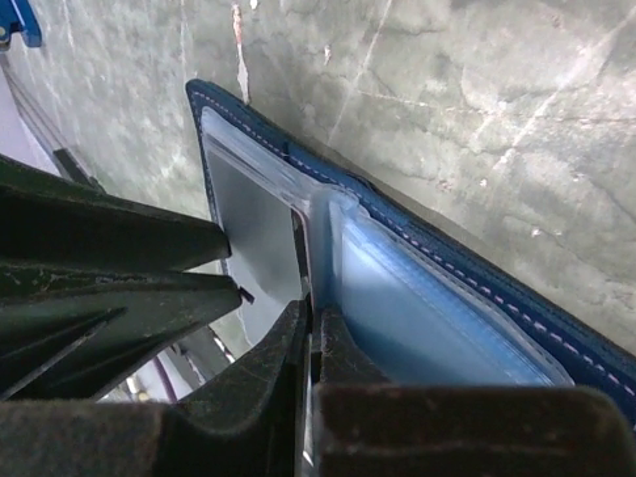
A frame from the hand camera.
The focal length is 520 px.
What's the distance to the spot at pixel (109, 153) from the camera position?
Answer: 13.3 inches
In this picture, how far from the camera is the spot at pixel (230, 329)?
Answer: 10.7 inches
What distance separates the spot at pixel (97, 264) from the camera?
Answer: 6.8 inches
